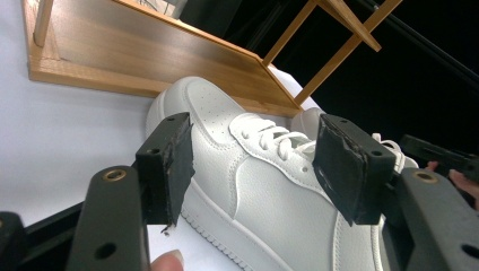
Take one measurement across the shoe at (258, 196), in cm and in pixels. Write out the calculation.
Physical size ~ 11.1 cm
Endpoints: (217, 248), (306, 137)
Size in pixels = sqrt((306 - 217)**2 + (248 - 137)**2) = 142 px
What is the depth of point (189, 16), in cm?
212.3
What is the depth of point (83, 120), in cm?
19.4
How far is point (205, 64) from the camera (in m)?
0.399
